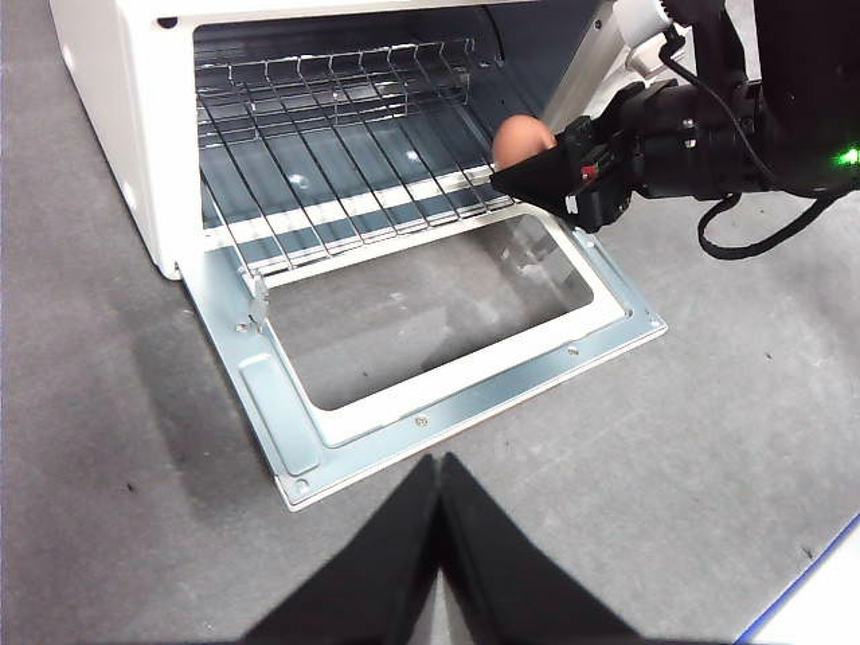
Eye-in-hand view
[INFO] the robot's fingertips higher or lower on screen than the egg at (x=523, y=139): Lower
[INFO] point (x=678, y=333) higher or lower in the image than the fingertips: Higher
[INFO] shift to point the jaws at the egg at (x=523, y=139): Right by 5.6 cm, then up by 4.3 cm
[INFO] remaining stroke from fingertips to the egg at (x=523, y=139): 33.5 cm
